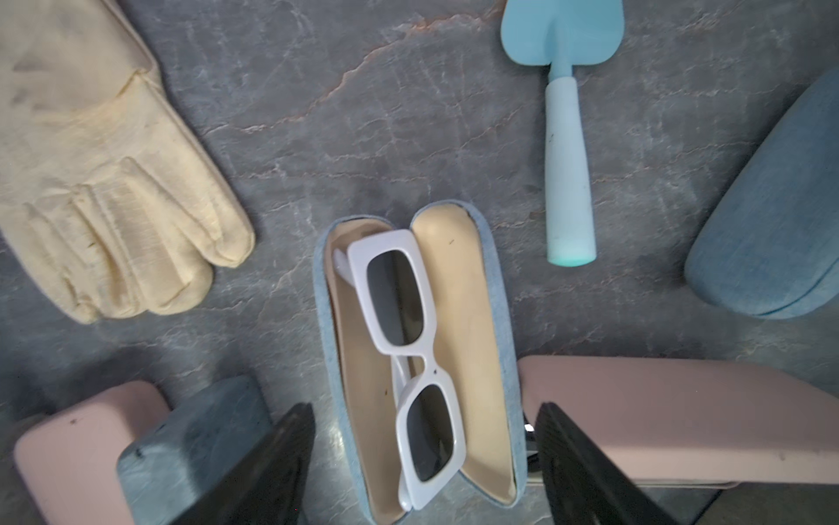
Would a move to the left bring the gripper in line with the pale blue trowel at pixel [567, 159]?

no

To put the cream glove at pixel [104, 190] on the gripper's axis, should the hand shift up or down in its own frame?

You'd move up.

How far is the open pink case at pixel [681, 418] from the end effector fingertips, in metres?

I'd put it at 0.121 m.

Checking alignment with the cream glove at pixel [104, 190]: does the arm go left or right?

Left.

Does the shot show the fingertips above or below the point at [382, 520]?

In the shot, the fingertips are above the point at [382, 520].

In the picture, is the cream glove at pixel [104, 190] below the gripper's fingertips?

No.

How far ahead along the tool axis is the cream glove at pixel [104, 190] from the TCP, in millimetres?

Roughly 113 mm ahead of the tips.

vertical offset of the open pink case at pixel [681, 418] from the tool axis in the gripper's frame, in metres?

You'd move 0.031 m down.

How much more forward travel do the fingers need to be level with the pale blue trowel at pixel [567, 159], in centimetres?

Approx. 11.1 cm.

